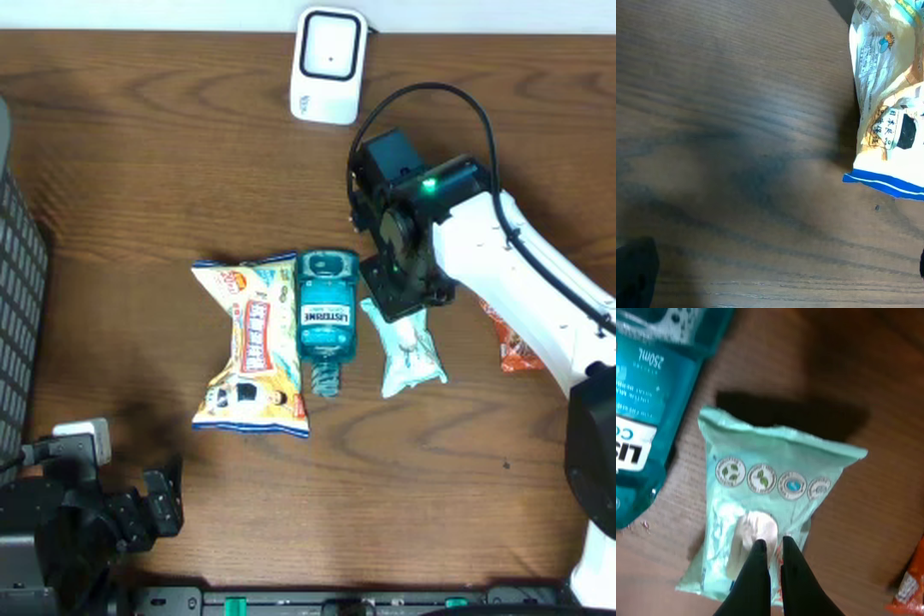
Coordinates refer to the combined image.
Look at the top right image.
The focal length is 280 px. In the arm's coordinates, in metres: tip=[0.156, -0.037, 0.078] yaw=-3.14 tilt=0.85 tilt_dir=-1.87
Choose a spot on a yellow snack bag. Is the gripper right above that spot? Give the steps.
Yellow snack bag: at (901, 111)
Spot straight below the gripper: (739, 253)
Gap right in the picture ~ 0.078 m
Gap up in the picture ~ 0.080 m
Picture right, in the arm's axes = (cos(yaw), sin(yaw)) = (cos(-3.14), sin(-3.14)) = (-1.000, -0.002)
Picture up, in the arm's axes = (-sin(yaw), cos(yaw)) = (0.002, -1.000)
Move = gap right * picture right + gap up * picture up = 0.078 * (-1.000, -0.002) + 0.080 * (0.002, -1.000) = (-0.078, -0.080) m
New position = tip + move = (0.156, -0.037) + (-0.078, -0.080) = (0.078, -0.117) m
Distance to move = sqrt((-0.078)**2 + (-0.080)**2) = 0.112 m
Lined up (within 0.02 m)? 0.112 >= 0.02, so no
